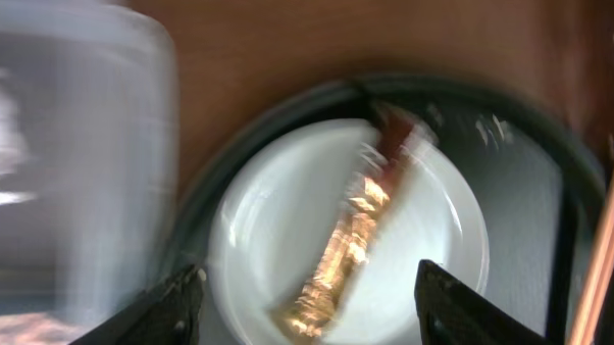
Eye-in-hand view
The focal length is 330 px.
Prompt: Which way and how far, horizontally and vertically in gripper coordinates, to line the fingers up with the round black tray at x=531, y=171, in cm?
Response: right: 17.1 cm and down: 4.6 cm

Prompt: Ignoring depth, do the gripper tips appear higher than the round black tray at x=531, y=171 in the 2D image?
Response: no

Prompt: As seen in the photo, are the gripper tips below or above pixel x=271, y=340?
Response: above

